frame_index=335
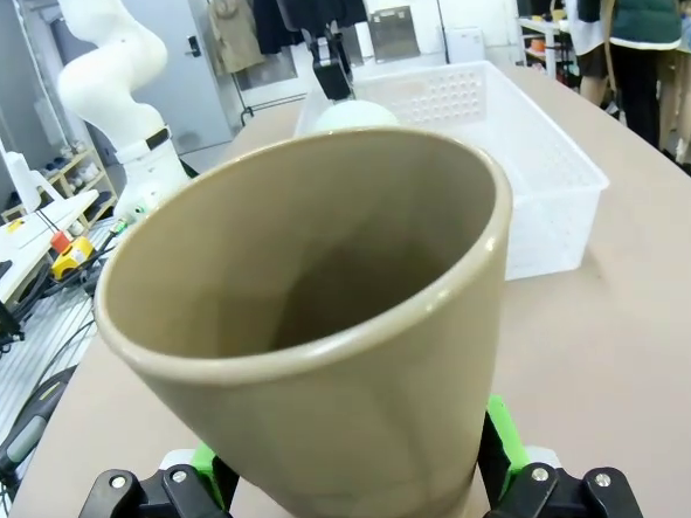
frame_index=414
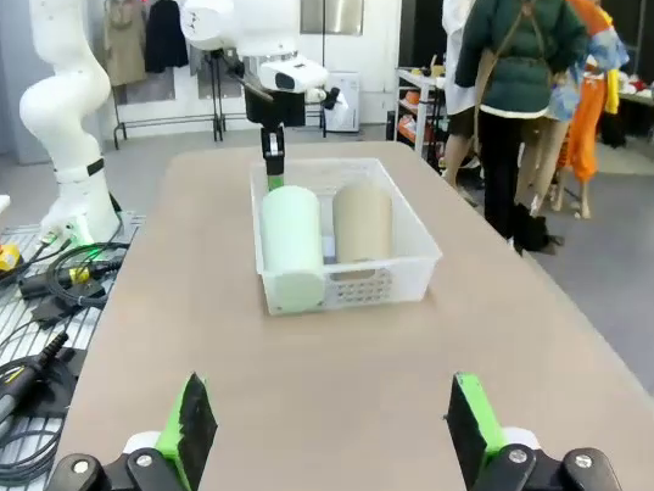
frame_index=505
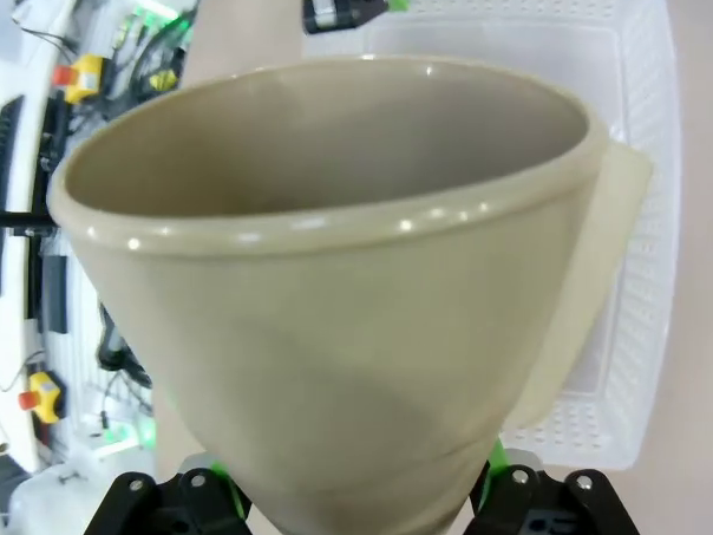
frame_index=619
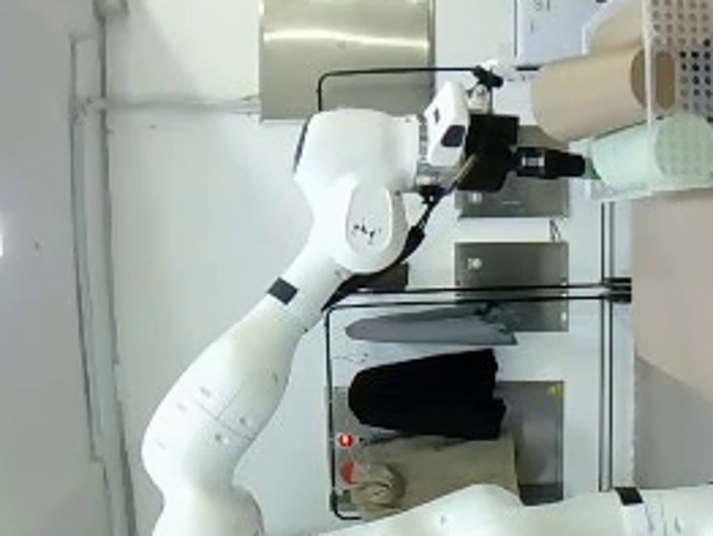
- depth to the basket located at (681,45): 0.822 metres
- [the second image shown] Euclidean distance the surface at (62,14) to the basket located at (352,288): 0.735 metres
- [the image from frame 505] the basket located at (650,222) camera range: 0.237 metres
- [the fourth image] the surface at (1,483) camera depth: 2.989 metres
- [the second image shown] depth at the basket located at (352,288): 0.503 metres
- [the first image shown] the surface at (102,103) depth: 0.608 metres
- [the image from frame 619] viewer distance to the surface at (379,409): 4.112 metres
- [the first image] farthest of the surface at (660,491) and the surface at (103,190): the surface at (103,190)
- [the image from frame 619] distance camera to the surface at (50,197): 3.682 metres
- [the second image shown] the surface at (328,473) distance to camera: 0.333 metres
